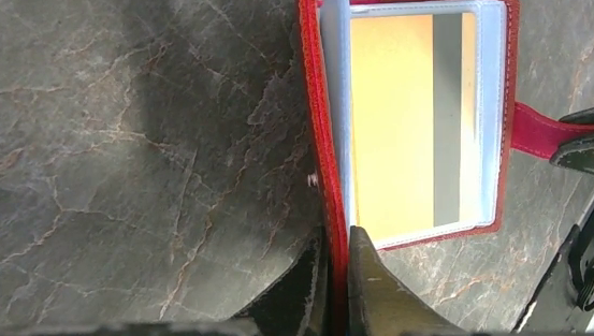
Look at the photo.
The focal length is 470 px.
What's the range from the camera to pixel (17, 185), in millimeters?
Answer: 123
What's the spatial distance between pixel (80, 60) and pixel (163, 198), in millimeters?
Answer: 44
So which is further, pixel (312, 273) or pixel (447, 180)?
Answer: pixel (447, 180)
dist pixel (447, 180) to pixel (219, 71), in millimeters?
Answer: 94
Check which of pixel (219, 71) and pixel (479, 224) is farther from the camera.
Answer: pixel (479, 224)
Between pixel (17, 185) and pixel (479, 224), what's the distance, in millimeters?
Answer: 160
Please tell me the depth of pixel (80, 60) as seen from the camera. (Unit: millimeters)
Answer: 126
Can you tell how far pixel (163, 198) is from the camera, in millimeters?
Answer: 145
